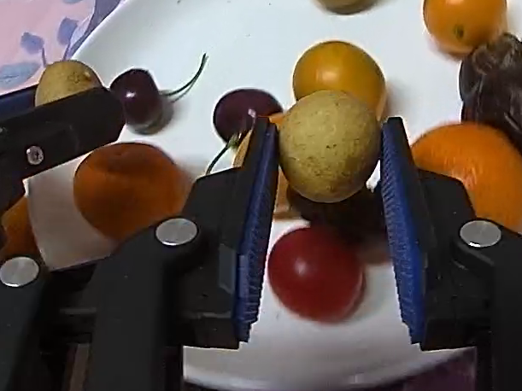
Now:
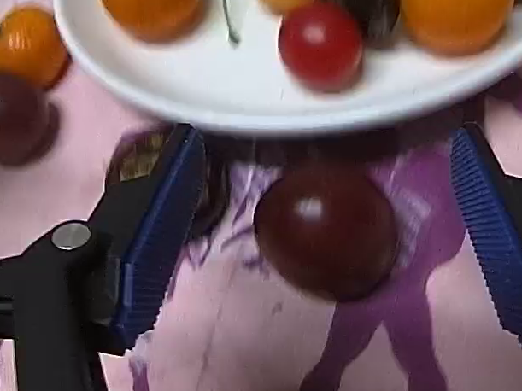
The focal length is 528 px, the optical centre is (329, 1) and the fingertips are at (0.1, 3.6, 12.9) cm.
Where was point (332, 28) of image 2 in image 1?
[325, 260]
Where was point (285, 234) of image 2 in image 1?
out of view
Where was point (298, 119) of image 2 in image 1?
[290, 381]
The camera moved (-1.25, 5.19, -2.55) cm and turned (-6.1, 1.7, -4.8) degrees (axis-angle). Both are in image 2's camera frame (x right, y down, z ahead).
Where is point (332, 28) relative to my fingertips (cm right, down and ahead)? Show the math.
Match in image 1: (325, 260)
Lens distortion: too large to triangulate
Estimated depth ~ 17.5 cm
Right of the camera = (x - centre x) * depth / focal length = (332 - 329) * 17.5 / 528 = 0.1 cm
Down from the camera = (y - centre y) * depth / focal length = (28 - 1) * 17.5 / 528 = 0.9 cm
Offset = (right, down, depth) - fingertips = (0.1, 0.9, 17.5) - (0.1, 3.6, 12.9) = (0.0, -2.7, 4.6) cm
Between the fingers? no
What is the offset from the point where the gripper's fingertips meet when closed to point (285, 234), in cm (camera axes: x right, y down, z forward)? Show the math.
Match in image 1: out of view, so can't triangulate
Estimated depth ~ 12.6 cm
Right of the camera ~ -1.1 cm
Down from the camera ~ 6.0 cm
Offset = (right, down, depth) - fingertips = (-1.1, 6.0, 12.6) - (0.1, 3.6, 12.9) = (-1.2, 2.4, -0.3) cm
Between the fingers? no
